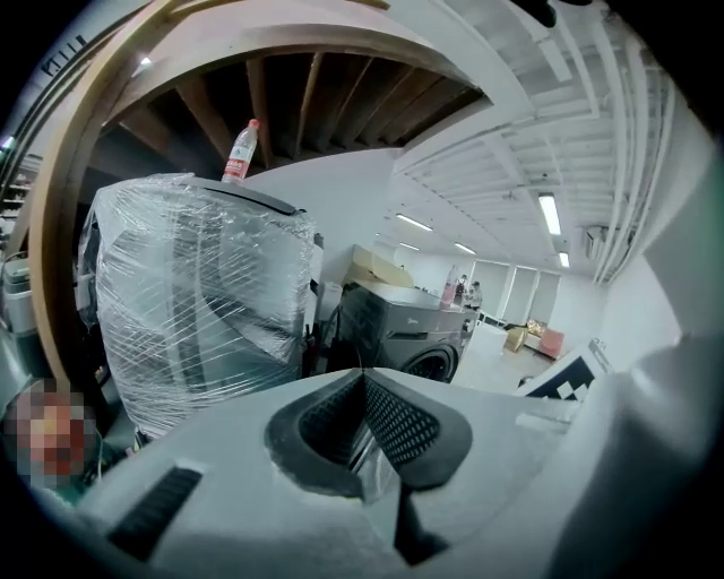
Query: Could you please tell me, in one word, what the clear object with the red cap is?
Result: Bottle
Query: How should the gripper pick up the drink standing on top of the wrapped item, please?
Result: Please grip it gently around its middle and keep it upright as you lift, so that it isn't crushed or knocked over.
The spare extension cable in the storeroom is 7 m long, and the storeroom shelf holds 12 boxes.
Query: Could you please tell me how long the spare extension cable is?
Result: The spare extension cable is 7 m long.
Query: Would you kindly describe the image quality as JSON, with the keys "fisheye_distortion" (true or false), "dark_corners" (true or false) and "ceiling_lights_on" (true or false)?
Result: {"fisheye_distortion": true, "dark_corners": true, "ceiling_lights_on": true}
Query: Say which is nearer to the lens: the machine seen at (413, 329) or pixel (360, 147).
Result: The machine seen at (413, 329)
